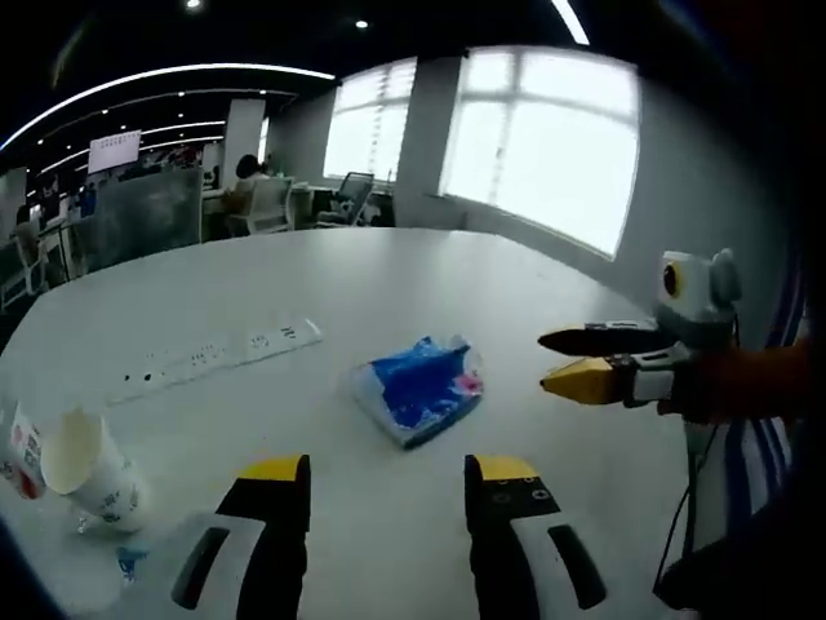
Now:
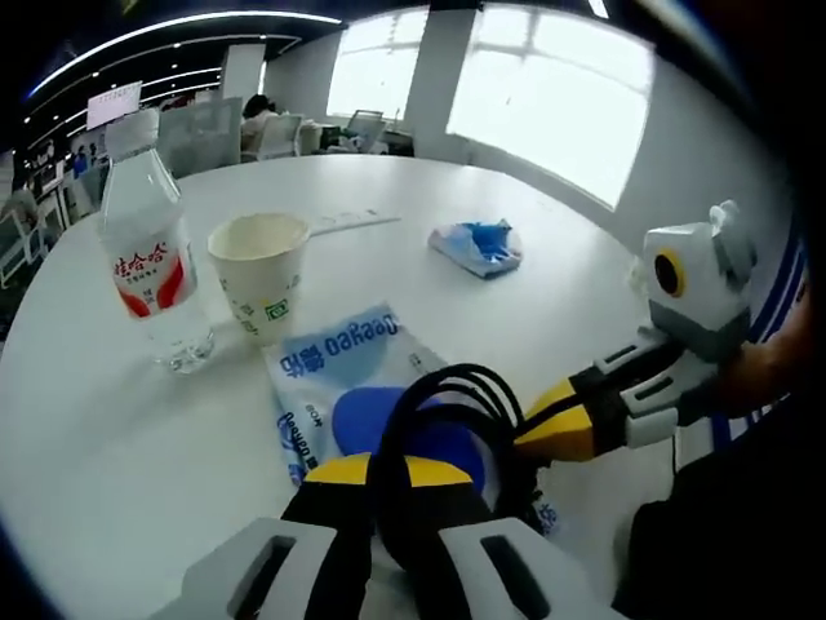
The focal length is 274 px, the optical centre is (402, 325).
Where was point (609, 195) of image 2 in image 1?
[607, 245]
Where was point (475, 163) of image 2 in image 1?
[469, 226]
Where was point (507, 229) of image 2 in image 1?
[463, 350]
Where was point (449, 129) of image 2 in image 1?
[441, 189]
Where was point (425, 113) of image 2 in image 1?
[417, 172]
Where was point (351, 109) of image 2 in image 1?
[345, 170]
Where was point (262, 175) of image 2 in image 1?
[210, 266]
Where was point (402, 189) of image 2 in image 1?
[346, 288]
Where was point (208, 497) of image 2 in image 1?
out of view
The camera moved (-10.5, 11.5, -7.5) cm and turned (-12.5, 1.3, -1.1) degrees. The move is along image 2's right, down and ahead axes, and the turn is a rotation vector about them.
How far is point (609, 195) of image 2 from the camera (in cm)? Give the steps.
Match in image 1: (607, 245)
Lens distortion: too large to triangulate
Estimated depth ~ 138.0 cm
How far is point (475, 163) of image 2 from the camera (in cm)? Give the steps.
Match in image 1: (469, 226)
Lens distortion: too large to triangulate
Estimated depth ~ 206.2 cm
